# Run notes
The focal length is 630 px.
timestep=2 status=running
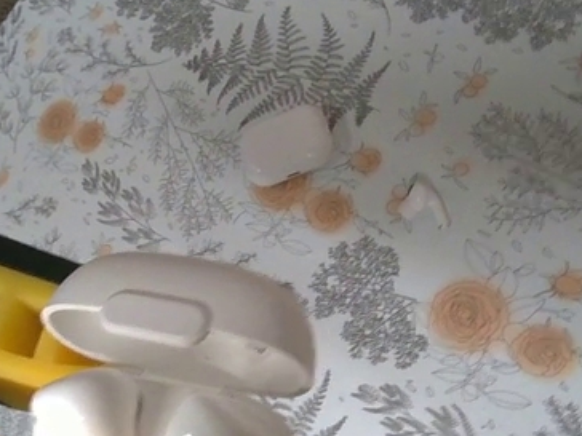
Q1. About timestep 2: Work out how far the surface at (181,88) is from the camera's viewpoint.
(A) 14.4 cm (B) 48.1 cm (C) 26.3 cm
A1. B

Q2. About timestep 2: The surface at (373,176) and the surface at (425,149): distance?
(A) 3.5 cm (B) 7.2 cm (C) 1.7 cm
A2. A

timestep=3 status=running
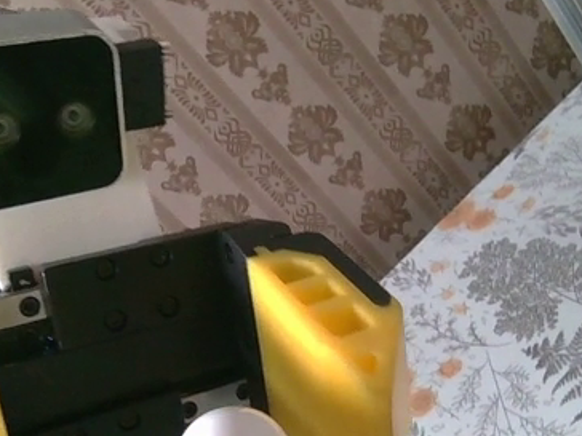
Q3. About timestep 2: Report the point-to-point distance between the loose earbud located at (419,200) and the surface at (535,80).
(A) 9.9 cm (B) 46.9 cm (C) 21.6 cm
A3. A

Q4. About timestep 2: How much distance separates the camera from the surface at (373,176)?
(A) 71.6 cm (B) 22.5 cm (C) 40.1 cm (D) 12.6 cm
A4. C

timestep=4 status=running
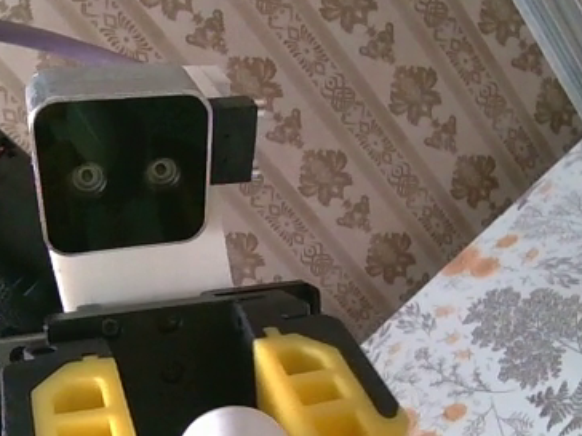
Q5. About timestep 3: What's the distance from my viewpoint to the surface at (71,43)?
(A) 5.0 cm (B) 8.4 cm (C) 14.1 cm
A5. C

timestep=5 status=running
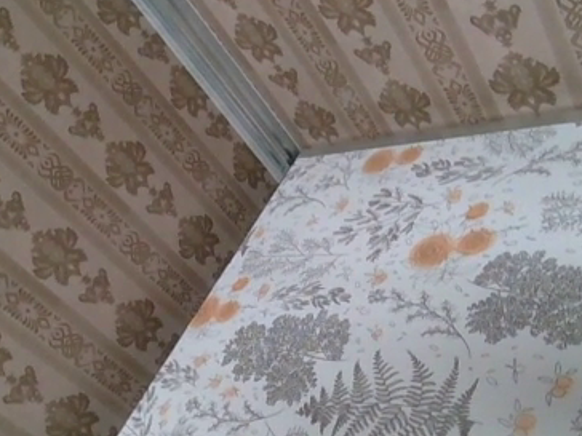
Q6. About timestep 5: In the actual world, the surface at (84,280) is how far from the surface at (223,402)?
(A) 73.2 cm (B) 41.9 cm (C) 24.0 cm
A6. C

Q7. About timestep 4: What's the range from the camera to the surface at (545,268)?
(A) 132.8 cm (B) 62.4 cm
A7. B

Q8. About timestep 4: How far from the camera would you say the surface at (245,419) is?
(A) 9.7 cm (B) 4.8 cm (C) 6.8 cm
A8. A

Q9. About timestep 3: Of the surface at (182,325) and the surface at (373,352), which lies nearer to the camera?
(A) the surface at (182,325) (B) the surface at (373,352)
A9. B

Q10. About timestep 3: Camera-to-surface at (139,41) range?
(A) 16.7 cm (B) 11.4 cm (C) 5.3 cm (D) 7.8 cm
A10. A

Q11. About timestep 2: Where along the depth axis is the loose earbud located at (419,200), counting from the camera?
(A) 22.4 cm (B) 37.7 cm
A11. B

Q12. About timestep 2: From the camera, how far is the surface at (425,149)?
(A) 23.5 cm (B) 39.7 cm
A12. B

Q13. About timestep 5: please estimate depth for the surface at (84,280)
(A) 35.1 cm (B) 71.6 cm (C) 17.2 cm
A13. B

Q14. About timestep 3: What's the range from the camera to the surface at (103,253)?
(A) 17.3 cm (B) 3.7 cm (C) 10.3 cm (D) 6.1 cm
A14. A

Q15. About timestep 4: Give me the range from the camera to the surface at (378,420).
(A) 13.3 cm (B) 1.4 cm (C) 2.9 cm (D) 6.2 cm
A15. A

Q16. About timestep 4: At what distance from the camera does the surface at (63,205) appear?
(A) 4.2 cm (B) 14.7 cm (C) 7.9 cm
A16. B

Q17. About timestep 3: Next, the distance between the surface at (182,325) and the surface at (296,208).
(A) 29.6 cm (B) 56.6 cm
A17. B

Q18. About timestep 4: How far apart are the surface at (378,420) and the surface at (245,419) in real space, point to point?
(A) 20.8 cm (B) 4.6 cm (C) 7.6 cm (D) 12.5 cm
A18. B

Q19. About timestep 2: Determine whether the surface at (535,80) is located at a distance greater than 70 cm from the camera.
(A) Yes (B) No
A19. B

